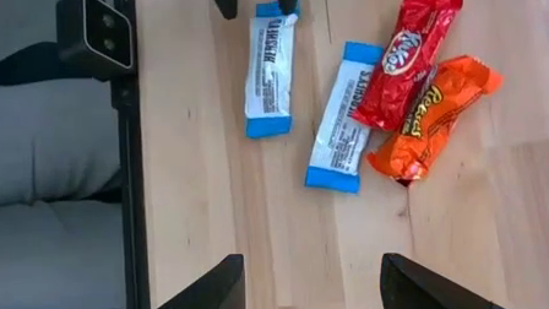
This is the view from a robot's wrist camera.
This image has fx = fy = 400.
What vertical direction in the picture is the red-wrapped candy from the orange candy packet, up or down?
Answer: up
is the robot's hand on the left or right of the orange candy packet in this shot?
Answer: left
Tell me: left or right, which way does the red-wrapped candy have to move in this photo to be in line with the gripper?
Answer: left
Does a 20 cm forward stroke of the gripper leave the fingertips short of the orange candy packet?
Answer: Nope.
